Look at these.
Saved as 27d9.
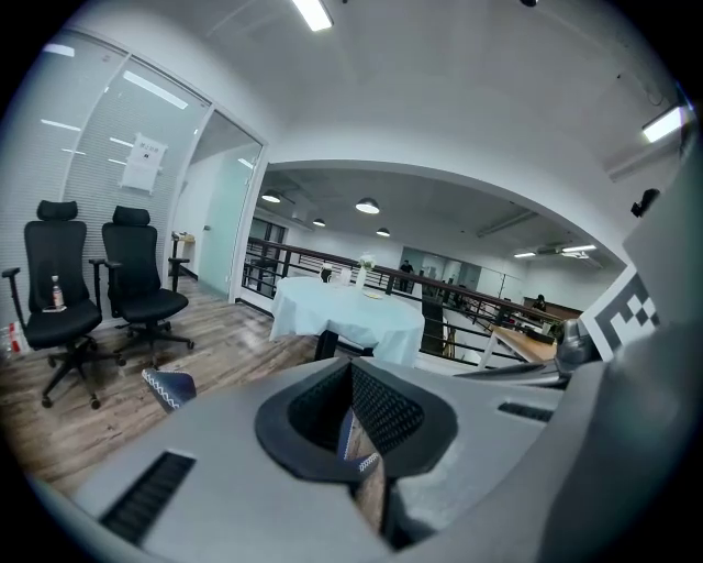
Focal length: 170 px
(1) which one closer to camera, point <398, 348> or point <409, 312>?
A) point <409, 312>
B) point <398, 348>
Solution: B
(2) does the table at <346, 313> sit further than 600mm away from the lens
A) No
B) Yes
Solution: B
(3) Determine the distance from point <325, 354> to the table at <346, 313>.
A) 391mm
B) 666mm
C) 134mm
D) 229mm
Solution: A
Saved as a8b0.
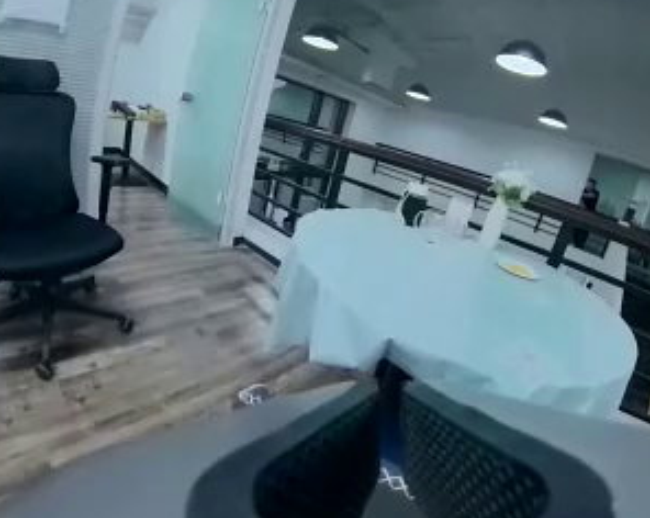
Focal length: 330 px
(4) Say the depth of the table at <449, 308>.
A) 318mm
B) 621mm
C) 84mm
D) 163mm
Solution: B
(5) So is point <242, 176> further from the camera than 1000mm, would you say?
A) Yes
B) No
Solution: A
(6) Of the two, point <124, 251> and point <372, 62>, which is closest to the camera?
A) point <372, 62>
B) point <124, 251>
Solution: B
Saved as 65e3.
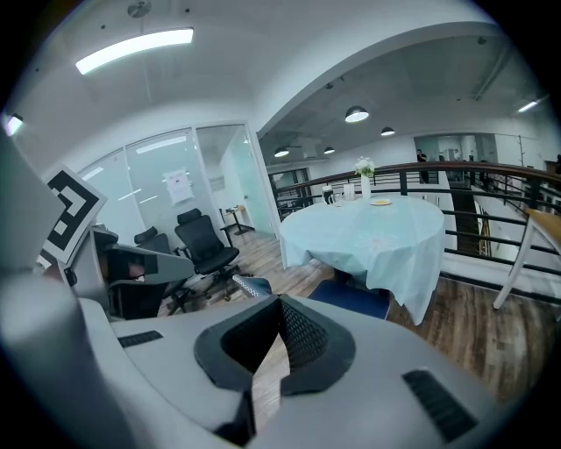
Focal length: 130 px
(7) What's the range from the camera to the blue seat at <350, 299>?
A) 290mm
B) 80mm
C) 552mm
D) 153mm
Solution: C
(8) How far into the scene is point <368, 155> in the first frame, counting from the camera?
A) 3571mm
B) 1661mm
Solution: B
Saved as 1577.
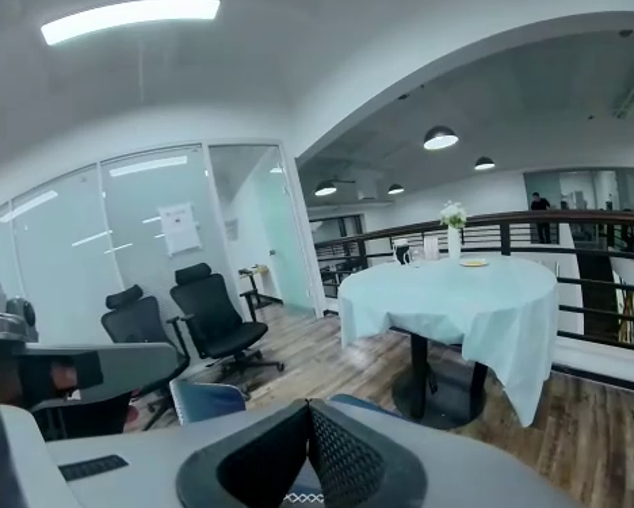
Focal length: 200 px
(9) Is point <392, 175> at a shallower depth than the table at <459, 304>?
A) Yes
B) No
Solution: B
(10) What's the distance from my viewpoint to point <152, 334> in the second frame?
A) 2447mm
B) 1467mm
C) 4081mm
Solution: B
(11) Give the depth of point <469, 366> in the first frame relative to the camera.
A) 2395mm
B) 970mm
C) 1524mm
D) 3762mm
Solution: C
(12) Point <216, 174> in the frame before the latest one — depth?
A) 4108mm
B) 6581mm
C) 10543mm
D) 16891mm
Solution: A
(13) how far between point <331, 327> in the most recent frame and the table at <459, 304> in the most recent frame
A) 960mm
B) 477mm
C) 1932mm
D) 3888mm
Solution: C
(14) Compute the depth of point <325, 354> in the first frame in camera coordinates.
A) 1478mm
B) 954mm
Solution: B
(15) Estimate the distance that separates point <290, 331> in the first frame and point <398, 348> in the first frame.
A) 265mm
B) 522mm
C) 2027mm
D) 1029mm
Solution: B
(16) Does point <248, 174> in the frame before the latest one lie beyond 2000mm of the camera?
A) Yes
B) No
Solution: A
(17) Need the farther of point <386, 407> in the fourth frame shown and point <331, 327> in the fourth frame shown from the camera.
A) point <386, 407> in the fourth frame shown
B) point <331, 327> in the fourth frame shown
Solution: B
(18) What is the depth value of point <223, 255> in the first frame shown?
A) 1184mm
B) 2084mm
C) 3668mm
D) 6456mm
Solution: B
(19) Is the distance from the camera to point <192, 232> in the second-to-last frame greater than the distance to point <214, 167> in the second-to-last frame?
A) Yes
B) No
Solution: B
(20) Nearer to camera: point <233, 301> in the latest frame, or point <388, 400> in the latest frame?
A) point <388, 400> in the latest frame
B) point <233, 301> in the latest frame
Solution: A
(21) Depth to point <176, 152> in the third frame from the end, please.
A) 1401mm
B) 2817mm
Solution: B
